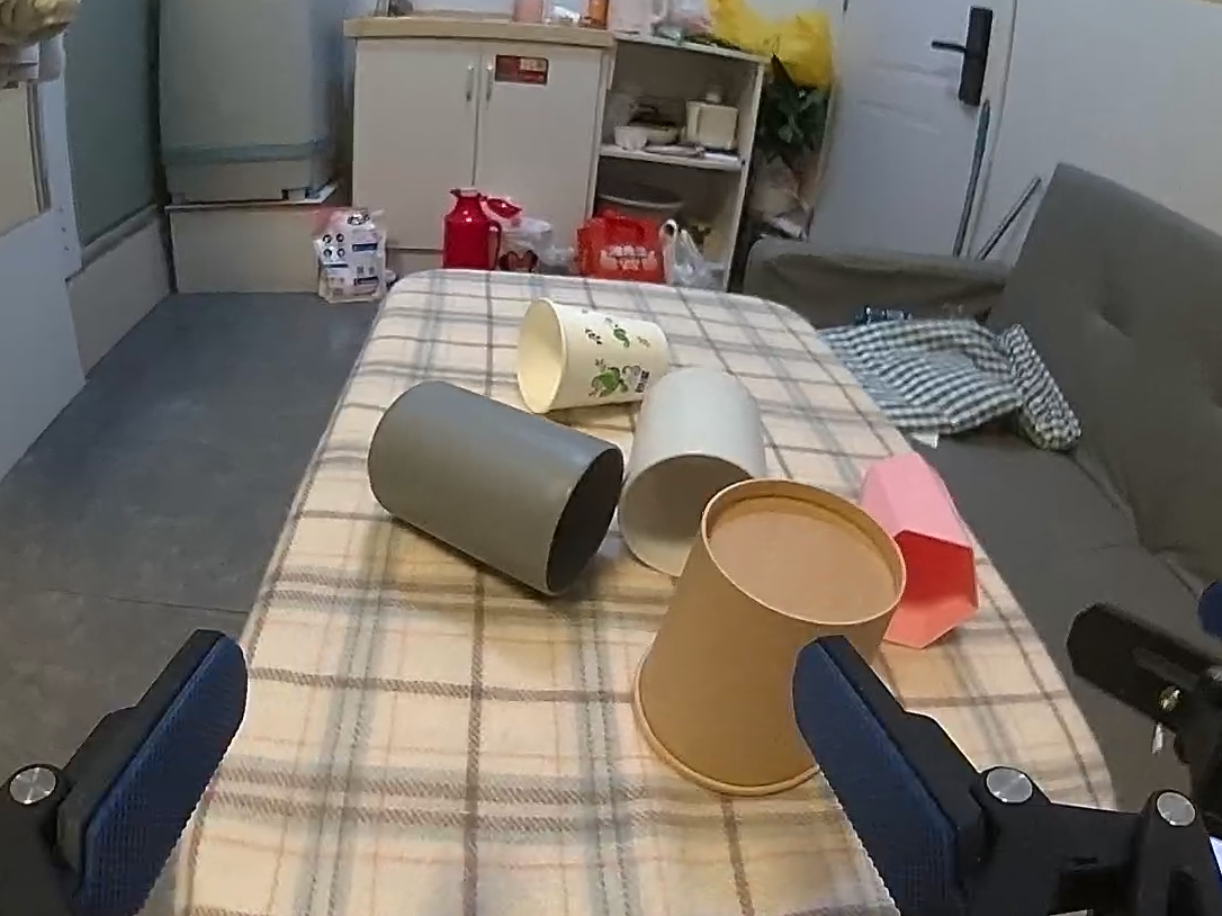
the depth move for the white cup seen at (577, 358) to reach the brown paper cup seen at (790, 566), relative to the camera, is closer
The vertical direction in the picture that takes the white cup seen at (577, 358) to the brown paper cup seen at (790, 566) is down.
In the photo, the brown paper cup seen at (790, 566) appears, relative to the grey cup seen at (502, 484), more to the right.
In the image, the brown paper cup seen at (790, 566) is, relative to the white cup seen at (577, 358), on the right.
